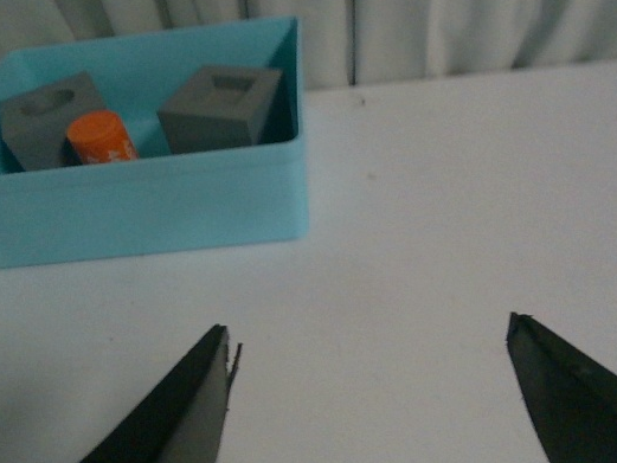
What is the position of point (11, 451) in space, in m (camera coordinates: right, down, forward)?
(-0.194, 0.144, 0.308)

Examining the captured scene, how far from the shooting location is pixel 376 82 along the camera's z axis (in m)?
0.575

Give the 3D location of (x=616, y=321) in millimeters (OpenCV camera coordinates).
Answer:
(207, 61, 314)

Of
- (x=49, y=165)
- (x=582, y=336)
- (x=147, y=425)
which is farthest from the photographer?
(x=49, y=165)

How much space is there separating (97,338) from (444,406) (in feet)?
0.838

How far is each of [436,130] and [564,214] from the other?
153 millimetres

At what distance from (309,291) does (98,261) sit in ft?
0.643

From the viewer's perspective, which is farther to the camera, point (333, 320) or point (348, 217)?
point (348, 217)

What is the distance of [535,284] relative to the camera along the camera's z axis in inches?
13.43

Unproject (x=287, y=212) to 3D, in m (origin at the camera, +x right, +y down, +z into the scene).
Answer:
(-0.017, -0.015, 0.381)

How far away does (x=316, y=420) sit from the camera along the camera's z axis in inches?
11.61

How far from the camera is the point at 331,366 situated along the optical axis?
1.047 feet

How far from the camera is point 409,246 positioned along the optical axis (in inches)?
15.00

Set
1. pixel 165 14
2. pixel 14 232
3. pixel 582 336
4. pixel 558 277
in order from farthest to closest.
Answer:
pixel 165 14, pixel 14 232, pixel 558 277, pixel 582 336

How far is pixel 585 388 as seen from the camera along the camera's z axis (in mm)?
75

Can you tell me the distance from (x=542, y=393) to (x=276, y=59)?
48.8 centimetres

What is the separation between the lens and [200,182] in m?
0.349

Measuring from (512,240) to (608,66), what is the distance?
11.71 inches

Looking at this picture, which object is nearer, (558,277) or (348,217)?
(558,277)

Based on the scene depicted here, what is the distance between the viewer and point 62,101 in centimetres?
46.9

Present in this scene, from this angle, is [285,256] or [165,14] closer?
[285,256]

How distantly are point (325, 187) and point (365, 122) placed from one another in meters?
0.107

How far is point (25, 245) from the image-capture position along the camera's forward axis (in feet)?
1.297
